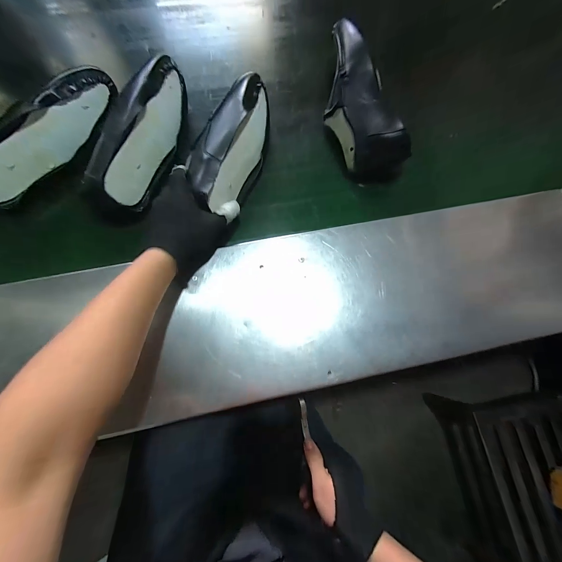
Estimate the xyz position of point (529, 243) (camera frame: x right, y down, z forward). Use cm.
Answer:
(39.9, -6.0, 43.1)

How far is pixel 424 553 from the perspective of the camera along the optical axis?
37.60 inches

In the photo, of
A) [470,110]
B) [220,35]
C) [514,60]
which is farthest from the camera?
[470,110]

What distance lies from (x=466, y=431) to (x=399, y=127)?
1090 millimetres

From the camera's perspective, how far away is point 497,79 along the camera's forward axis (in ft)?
3.272

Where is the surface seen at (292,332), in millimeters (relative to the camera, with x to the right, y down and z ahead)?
(17, 72, 376)

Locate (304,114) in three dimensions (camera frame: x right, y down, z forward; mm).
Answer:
(45, -318, 513)

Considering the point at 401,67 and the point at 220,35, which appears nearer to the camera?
the point at 220,35

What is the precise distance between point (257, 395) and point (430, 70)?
1.506m

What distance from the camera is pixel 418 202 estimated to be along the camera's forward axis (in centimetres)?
126.4

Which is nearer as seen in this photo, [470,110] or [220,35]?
[220,35]

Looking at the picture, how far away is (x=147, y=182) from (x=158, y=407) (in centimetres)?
33.3

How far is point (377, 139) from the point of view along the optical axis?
1.372 feet

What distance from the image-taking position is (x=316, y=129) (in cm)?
49.9

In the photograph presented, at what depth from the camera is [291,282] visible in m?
0.393

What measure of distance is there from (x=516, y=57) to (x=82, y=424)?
1530mm

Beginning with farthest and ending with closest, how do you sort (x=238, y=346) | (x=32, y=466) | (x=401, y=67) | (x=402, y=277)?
(x=401, y=67) > (x=402, y=277) > (x=238, y=346) > (x=32, y=466)

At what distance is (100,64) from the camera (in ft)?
6.194

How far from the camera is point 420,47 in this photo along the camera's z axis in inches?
45.59

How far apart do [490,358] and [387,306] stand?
95.6 cm

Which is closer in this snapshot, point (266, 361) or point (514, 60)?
point (266, 361)

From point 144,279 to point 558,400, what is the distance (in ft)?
3.889

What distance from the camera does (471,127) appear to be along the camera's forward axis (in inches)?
42.63
